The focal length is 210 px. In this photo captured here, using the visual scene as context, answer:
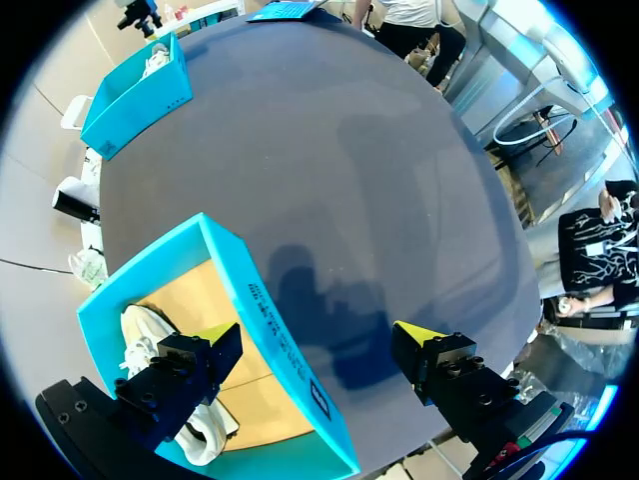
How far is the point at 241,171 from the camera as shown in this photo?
1.123 feet

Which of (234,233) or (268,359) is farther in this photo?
(234,233)

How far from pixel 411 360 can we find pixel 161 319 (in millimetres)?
358

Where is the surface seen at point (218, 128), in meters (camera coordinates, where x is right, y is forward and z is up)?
(-0.207, 0.355, 0.241)

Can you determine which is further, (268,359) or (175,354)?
(268,359)

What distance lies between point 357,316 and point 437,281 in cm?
16.4

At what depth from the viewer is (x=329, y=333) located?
31.0cm

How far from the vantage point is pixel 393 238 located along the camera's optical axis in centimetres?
34.3

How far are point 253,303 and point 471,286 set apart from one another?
406 millimetres

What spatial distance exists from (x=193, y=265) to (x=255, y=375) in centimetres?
20.3

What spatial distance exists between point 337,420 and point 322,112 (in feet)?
1.827

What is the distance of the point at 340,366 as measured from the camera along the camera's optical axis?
0.992ft

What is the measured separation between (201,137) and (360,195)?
1.132 feet

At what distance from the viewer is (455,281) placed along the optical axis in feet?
1.118

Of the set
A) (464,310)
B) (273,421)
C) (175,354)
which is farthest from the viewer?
(464,310)

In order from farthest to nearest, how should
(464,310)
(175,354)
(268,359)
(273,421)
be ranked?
1. (464,310)
2. (273,421)
3. (268,359)
4. (175,354)

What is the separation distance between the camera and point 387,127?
38.4 cm

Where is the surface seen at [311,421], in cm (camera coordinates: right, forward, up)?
(-0.7, 15.8, -17.8)

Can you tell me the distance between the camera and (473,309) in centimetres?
33.5

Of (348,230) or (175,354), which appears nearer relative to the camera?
(175,354)

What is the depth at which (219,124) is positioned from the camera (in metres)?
0.357

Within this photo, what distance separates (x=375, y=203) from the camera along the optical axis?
351mm

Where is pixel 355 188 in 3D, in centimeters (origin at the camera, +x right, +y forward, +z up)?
(6.6, 35.2, 9.7)
